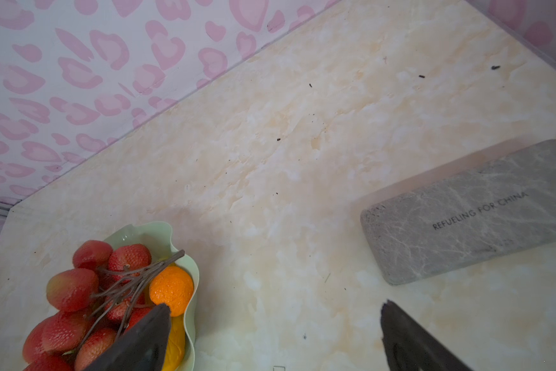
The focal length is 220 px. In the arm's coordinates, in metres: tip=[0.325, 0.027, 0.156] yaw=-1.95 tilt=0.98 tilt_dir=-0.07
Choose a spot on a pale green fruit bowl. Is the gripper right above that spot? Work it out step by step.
Pale green fruit bowl: at (152, 235)
Spot straight below the gripper: (331, 306)
Gap right in the image ≈ -0.209 m
Gap up in the image ≈ 0.078 m
Image right, in the arm's axes = (cos(yaw), sin(yaw)) = (cos(-1.95), sin(-1.95)) = (-0.370, -0.929)
Image up, in the arm's axes = (-sin(yaw), cos(yaw)) = (0.929, -0.370)
Move = gap right * image right + gap up * image up = -0.209 * (-0.370, -0.929) + 0.078 * (0.929, -0.370) = (0.150, 0.165) m
New position = tip + move = (0.325, 0.027) + (0.150, 0.165) = (0.475, 0.192) m
Distance to move = sqrt(0.150^2 + 0.165^2) = 0.223 m
Lined up (within 0.02 m)? 0.223 >= 0.02, so no
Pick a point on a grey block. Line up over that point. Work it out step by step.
Grey block: at (508, 206)
Spot straight below the gripper: (331, 306)
Gap right in the image ≈ 0.148 m
Gap up in the image ≈ 0.064 m
Image right, in the arm's axes = (cos(yaw), sin(yaw)) = (cos(-1.95), sin(-1.95)) = (-0.370, -0.929)
Image up, in the arm's axes = (-sin(yaw), cos(yaw)) = (0.929, -0.370)
Move = gap right * image right + gap up * image up = 0.148 * (-0.370, -0.929) + 0.064 * (0.929, -0.370) = (0.005, -0.161) m
New position = tip + move = (0.325, 0.027) + (0.005, -0.161) = (0.330, -0.134) m
Distance to move = sqrt(0.005^2 + (-0.161)^2) = 0.161 m
Lined up already (within 0.02 m)? 0.161 >= 0.02, so no
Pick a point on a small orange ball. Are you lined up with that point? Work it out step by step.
Small orange ball: at (171, 286)
Spot straight below the gripper: (331, 306)
Gap right in the image ≈ -0.156 m
Gap up in the image ≈ 0.019 m
Image right, in the arm's axes = (cos(yaw), sin(yaw)) = (cos(-1.95), sin(-1.95)) = (-0.370, -0.929)
Image up, in the arm's axes = (-sin(yaw), cos(yaw)) = (0.929, -0.370)
Move = gap right * image right + gap up * image up = -0.156 * (-0.370, -0.929) + 0.019 * (0.929, -0.370) = (0.075, 0.138) m
New position = tip + move = (0.325, 0.027) + (0.075, 0.138) = (0.400, 0.165) m
Distance to move = sqrt(0.075^2 + 0.138^2) = 0.157 m
Lined up (within 0.02 m)? 0.157 >= 0.02, so no
